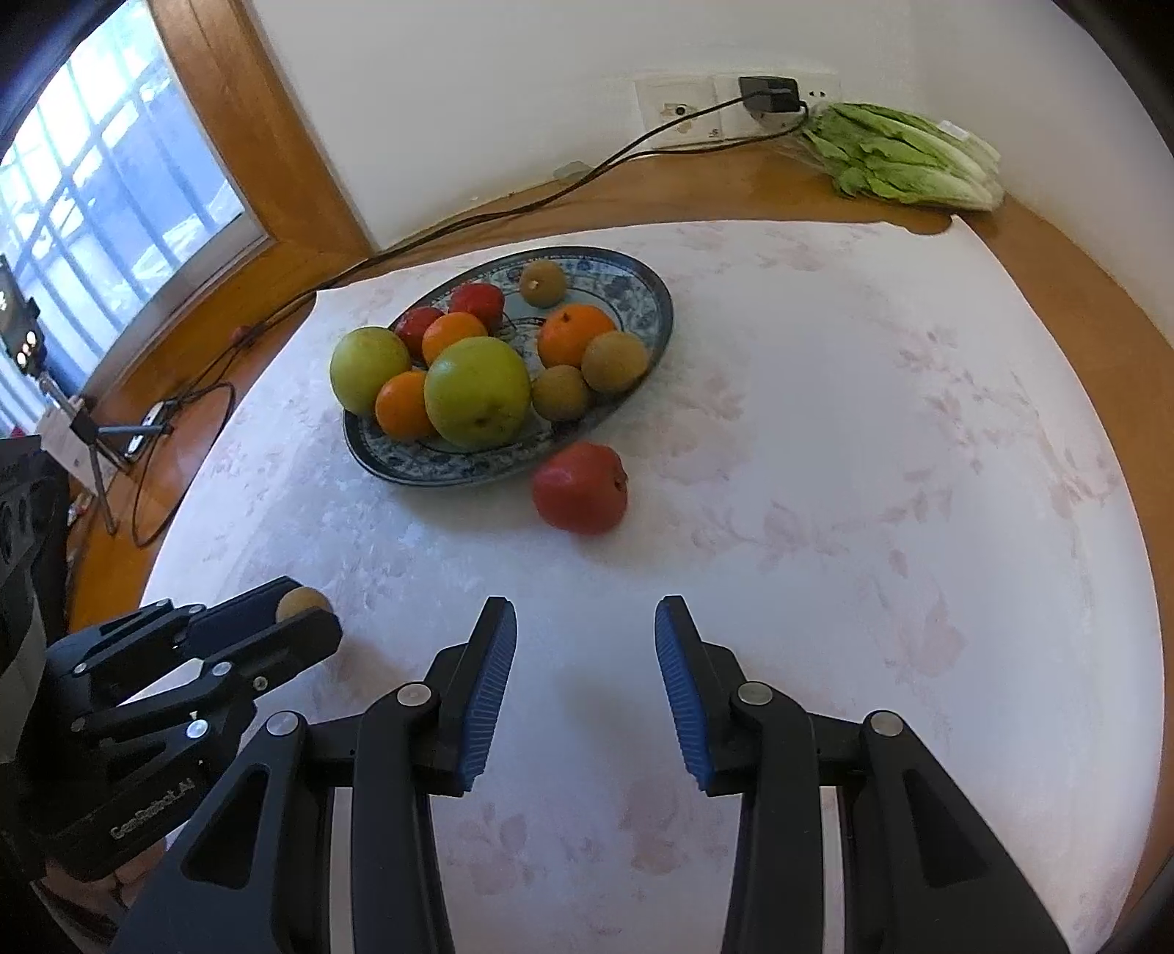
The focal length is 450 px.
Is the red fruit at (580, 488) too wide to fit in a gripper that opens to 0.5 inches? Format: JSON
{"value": true}
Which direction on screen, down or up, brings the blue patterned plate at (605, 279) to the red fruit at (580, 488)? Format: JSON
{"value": "down"}
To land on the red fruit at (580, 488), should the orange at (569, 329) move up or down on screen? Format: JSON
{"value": "down"}
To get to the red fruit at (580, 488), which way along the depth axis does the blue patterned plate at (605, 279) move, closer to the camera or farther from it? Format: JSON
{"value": "closer"}
